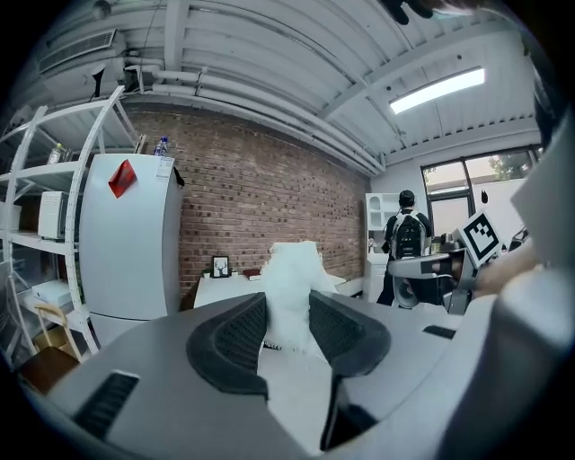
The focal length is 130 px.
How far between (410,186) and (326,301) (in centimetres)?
337.6

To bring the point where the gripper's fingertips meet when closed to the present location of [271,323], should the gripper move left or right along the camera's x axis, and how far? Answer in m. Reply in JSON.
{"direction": "left", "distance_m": 0.022}

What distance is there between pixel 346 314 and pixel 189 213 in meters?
1.374

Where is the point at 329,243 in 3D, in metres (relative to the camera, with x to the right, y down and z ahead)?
(0.611, 0.216, 1.982)

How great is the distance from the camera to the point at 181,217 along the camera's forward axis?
3.366ft

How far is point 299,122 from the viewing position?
142.8 centimetres

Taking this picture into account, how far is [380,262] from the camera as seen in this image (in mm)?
1763

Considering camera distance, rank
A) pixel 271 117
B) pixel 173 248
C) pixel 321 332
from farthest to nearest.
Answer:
pixel 271 117, pixel 173 248, pixel 321 332

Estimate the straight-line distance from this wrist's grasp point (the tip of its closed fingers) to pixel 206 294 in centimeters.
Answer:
93.1

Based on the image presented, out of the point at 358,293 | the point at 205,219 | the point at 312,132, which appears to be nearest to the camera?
the point at 205,219

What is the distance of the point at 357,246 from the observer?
2402mm

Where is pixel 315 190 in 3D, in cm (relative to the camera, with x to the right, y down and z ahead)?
(39.1, -55.7, 188.5)

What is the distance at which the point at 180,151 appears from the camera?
3.282ft

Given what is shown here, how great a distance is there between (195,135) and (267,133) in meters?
0.856

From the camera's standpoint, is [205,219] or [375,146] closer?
[205,219]

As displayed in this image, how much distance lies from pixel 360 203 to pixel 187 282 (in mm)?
3018

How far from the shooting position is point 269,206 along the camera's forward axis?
4.883 ft

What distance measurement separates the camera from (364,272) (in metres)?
2.538

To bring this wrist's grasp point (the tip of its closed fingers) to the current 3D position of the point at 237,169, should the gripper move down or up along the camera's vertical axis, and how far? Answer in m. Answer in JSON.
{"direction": "up", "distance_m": 0.680}

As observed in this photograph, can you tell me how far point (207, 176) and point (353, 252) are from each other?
2.485 meters

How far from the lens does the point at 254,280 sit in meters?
1.130

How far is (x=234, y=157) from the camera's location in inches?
50.86

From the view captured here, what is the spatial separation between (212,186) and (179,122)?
2.761ft

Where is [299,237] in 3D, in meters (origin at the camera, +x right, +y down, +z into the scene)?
(0.139, 0.113, 1.694)

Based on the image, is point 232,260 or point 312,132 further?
point 312,132

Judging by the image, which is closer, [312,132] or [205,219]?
[205,219]

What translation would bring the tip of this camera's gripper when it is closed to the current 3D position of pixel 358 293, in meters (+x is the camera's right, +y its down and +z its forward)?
(1.410, 1.254, 2.298)
